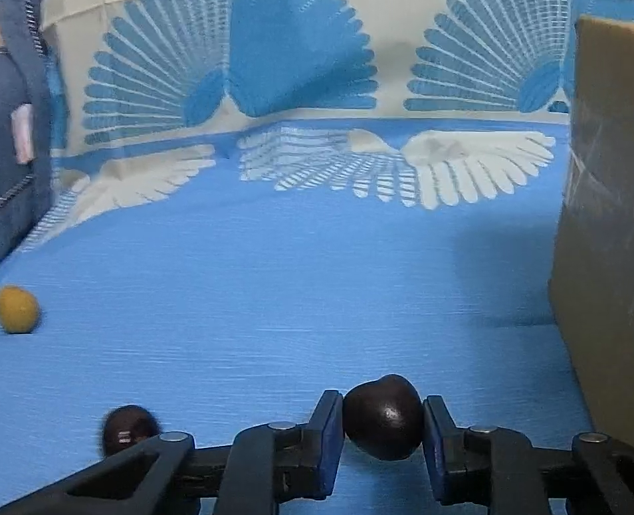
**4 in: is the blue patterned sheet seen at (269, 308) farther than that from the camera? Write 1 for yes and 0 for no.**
1

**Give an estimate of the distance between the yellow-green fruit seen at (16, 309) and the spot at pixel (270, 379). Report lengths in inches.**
~6.2 in

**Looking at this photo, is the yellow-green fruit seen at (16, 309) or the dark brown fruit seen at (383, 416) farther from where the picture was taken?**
The yellow-green fruit

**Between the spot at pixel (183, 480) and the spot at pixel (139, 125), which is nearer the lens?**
The spot at pixel (183, 480)

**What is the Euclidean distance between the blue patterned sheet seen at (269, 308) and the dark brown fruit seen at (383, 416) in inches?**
~5.1 in

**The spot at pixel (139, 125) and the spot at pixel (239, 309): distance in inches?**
~10.9 in

